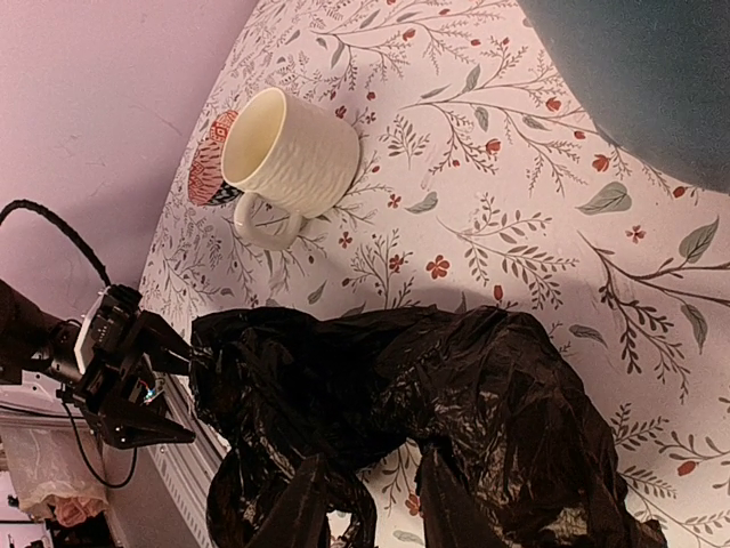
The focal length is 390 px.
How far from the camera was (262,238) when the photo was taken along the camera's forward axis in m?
0.317

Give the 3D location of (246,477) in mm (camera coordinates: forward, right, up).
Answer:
(176, -62, -106)

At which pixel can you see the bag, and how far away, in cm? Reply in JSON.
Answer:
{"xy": [455, 388], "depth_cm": 13.0}

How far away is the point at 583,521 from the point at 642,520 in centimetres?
11.9

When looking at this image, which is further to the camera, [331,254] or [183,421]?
[183,421]

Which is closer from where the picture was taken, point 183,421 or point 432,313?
point 432,313

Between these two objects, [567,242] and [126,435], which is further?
[126,435]

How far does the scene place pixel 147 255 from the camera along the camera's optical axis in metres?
0.698

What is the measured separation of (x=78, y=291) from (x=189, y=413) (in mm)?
404

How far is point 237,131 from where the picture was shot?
328mm

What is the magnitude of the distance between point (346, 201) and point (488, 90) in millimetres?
150

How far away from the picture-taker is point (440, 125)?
283mm

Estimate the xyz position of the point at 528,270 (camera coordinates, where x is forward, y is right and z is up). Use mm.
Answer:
(223, 98, 2)

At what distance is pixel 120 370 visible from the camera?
10.47 inches

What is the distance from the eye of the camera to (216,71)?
0.650 m

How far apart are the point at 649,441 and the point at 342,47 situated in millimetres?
448

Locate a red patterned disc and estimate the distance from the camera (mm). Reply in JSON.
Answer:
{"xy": [210, 160], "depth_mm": 452}

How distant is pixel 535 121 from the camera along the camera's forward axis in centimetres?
23.4

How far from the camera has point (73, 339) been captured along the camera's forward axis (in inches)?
10.57

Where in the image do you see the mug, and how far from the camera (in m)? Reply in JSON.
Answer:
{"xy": [285, 148], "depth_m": 0.275}
